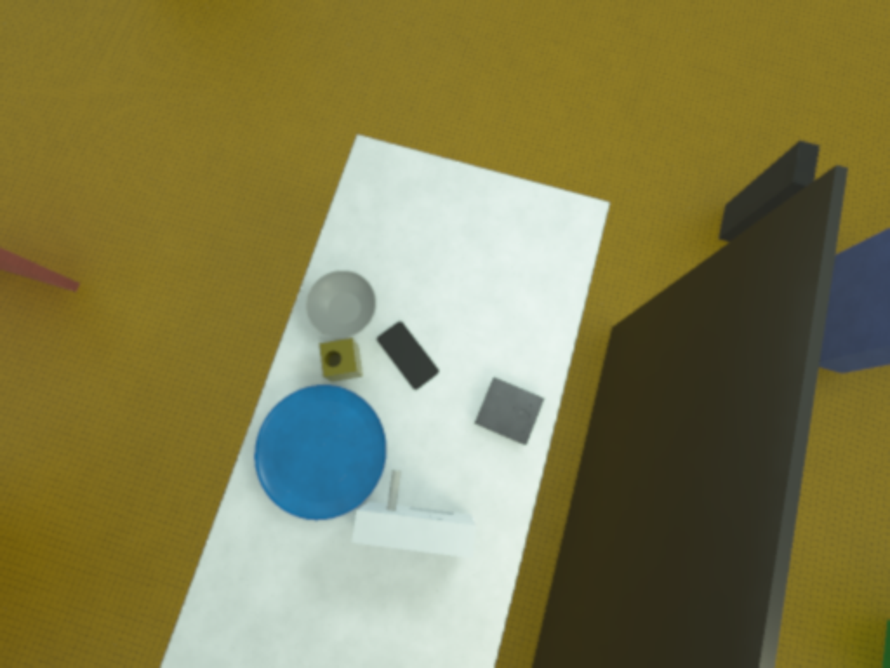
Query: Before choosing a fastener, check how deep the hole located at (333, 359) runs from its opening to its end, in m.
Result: 0.036
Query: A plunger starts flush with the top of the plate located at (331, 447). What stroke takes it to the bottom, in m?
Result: 0.017
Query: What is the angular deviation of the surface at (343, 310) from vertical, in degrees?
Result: 90
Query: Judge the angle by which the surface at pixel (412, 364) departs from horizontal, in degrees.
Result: 0
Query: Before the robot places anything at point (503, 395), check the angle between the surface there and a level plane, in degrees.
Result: 0
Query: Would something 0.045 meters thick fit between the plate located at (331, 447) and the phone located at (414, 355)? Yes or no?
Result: Yes.
